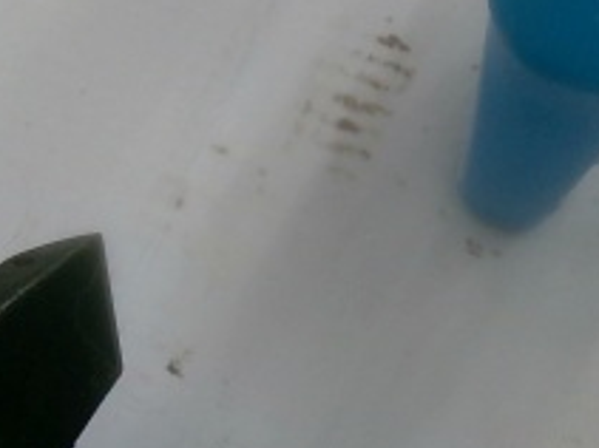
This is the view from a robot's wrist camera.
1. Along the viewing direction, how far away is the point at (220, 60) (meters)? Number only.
0.305
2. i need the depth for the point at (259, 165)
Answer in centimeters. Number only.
29.2
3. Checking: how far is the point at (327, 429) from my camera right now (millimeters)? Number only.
266
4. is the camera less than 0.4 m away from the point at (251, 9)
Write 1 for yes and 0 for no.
1
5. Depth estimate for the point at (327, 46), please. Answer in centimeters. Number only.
29.5
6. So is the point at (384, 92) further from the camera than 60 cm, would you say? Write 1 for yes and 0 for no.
0
